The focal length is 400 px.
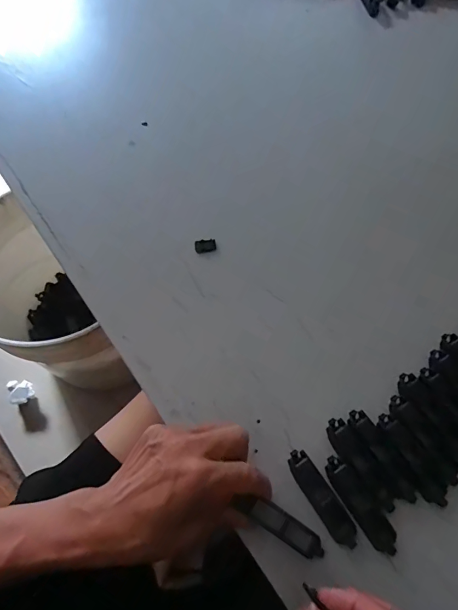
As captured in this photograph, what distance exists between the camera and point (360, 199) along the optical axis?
46.9 centimetres

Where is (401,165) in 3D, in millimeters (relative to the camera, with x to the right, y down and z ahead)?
(203, -164, 474)

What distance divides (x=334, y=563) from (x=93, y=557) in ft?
0.554

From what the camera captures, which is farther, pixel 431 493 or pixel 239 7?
pixel 239 7

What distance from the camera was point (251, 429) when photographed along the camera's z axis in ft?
1.096

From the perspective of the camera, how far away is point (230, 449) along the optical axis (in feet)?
0.918

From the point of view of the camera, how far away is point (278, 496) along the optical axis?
0.305 meters

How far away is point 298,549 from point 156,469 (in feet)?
0.417

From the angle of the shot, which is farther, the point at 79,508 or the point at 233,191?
the point at 233,191

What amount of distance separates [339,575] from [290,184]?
373mm

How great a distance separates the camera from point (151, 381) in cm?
34.9

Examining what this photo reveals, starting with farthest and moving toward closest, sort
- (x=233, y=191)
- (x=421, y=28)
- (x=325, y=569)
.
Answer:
(x=421, y=28), (x=233, y=191), (x=325, y=569)

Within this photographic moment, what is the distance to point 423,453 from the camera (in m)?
0.309

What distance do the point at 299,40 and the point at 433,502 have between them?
0.569 m

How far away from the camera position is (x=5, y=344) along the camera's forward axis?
1.818 feet

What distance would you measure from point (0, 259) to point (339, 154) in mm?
608

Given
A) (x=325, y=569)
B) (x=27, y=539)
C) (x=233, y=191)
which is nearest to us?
(x=27, y=539)

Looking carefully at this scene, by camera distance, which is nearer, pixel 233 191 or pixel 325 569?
pixel 325 569

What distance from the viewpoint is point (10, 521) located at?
0.900 feet

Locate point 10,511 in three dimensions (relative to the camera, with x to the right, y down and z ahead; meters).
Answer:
(-0.154, 0.145, 0.283)

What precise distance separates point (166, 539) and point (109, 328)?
0.593ft

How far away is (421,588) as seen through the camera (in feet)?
0.972

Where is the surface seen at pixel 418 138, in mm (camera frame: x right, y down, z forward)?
(226, -199, 480)
